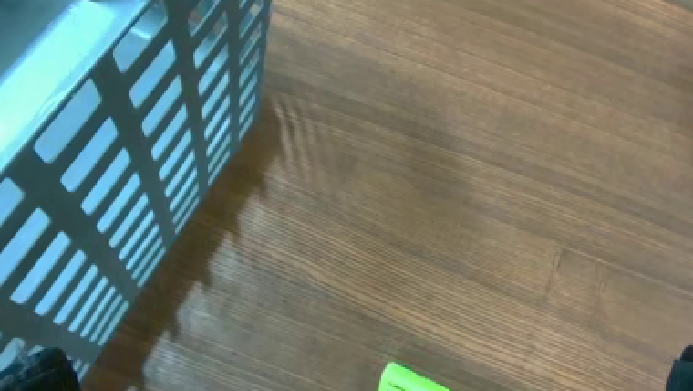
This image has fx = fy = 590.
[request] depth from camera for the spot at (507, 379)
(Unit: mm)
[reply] About 390mm
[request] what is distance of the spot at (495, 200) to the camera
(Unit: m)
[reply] About 0.440m
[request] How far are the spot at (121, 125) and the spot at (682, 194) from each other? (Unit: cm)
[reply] About 42.5cm
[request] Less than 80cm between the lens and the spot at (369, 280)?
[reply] Yes
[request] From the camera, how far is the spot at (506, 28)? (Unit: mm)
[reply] About 505mm
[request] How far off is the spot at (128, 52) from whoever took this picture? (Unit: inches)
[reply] About 7.4in
